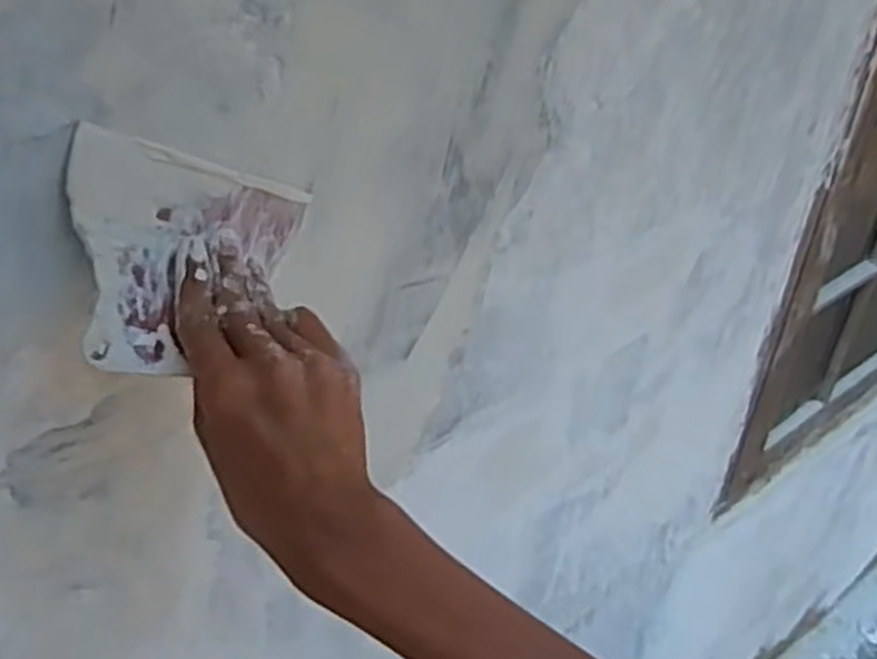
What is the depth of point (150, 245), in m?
0.399
